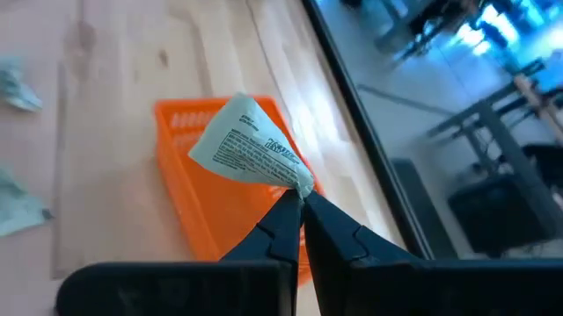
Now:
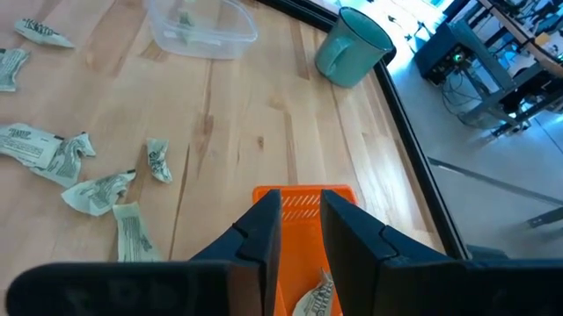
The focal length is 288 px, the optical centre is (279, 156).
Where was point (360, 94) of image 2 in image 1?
[277, 3]
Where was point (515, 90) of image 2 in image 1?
[420, 15]
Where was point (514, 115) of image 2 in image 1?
[419, 38]
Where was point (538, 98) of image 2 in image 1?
[437, 22]
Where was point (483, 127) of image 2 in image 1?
[394, 51]
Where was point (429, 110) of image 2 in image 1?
[348, 35]
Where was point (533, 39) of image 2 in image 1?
out of view
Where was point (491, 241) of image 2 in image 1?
[401, 153]
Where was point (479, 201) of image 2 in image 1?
[392, 119]
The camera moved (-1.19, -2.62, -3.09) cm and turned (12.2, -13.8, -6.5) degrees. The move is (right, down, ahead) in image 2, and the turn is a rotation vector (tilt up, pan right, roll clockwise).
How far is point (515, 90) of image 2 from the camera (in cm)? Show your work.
Same point in image 1: (420, 15)
Lens distortion: small
Corrected for the turn = (420, 15) rotated by (-12.2, 13.8, 6.5) degrees = (517, 90)
Disparity in x = 517 - 515 = 2 px, too small to triangulate
Estimated depth ≈ 287.4 cm
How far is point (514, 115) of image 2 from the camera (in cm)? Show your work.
Same point in image 1: (419, 38)
Lens distortion: small
Corrected for the turn = (419, 38) rotated by (-12.2, 13.8, 6.5) degrees = (517, 114)
Disparity in x = 517 - 514 = 3 px, too small to triangulate
Estimated depth ≈ 308.4 cm
